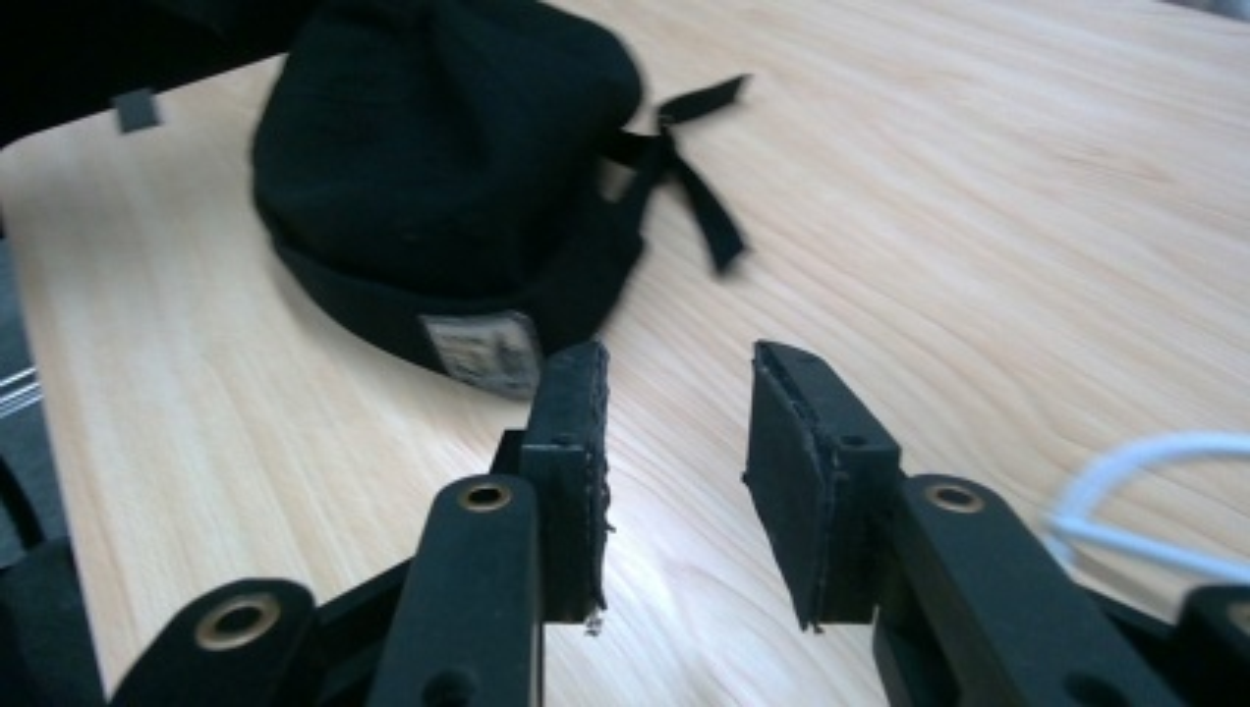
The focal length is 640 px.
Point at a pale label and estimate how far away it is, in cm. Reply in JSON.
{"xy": [482, 352], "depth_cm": 20.1}
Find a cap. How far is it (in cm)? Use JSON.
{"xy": [443, 145], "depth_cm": 20.0}
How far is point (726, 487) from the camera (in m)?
0.188
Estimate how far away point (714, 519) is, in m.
0.181
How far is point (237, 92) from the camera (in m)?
0.375
